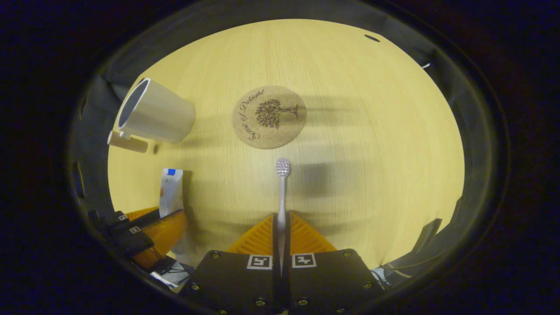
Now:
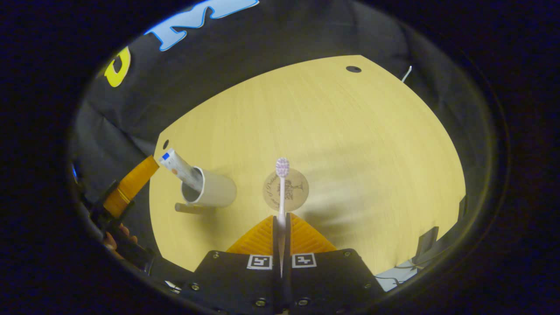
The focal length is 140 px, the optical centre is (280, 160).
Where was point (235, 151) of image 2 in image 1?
[212, 69]
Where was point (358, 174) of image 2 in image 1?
[377, 116]
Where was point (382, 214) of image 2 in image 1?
[399, 180]
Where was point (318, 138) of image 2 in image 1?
[328, 65]
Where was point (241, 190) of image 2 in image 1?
[203, 114]
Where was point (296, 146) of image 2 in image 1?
[297, 66]
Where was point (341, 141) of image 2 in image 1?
[357, 75]
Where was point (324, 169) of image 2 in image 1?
[333, 96]
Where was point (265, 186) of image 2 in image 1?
[238, 107]
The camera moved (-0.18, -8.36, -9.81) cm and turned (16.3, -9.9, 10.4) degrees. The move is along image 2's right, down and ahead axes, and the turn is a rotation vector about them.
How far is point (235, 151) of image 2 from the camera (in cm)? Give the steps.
In image 1: (212, 69)
Lens distortion: too large to triangulate
Depth by eye ≈ 35.9 cm
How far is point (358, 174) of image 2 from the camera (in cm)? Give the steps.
In image 1: (377, 116)
Lens distortion: too large to triangulate
Depth by eye ≈ 24.5 cm
